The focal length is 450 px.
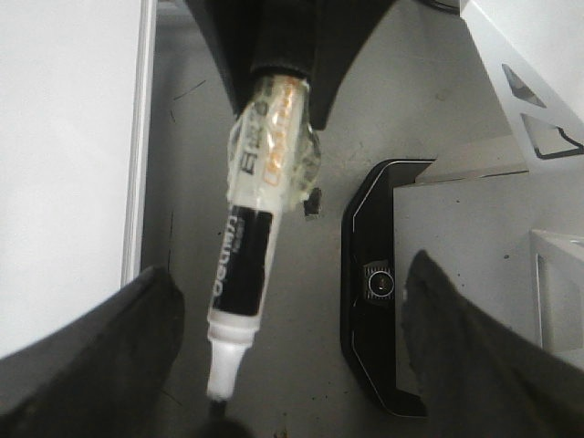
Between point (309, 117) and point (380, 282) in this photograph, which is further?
point (380, 282)

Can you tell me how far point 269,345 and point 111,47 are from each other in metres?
0.791

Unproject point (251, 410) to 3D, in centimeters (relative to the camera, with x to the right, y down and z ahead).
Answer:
(-9.2, 47.1, 100.3)

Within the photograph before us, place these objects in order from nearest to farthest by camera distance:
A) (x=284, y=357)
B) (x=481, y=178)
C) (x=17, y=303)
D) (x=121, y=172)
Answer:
(x=17, y=303) < (x=121, y=172) < (x=481, y=178) < (x=284, y=357)

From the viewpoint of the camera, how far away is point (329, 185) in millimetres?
1072

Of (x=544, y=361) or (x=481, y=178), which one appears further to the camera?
(x=481, y=178)

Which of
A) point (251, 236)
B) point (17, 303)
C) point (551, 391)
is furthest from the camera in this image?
point (17, 303)

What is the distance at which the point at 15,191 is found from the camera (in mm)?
315

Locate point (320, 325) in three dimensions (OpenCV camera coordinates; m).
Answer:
(0.064, 0.289, 1.024)

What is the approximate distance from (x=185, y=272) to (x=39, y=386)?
101.3 centimetres

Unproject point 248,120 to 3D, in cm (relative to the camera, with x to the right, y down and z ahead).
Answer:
(-1.3, -2.2, 12.7)

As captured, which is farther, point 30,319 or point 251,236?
point 30,319

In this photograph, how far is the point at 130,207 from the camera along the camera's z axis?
0.396 m

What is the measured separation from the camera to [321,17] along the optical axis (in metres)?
0.103

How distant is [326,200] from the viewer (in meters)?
1.067

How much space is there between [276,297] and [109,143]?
2.360ft

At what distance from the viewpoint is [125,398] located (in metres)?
0.087

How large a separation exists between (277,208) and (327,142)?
3.215 ft

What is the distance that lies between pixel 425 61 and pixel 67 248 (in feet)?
3.275

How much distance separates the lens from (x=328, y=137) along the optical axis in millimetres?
1090

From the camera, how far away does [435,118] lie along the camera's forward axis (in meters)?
1.093

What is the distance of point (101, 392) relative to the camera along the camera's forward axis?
0.258ft

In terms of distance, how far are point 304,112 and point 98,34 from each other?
1.057ft
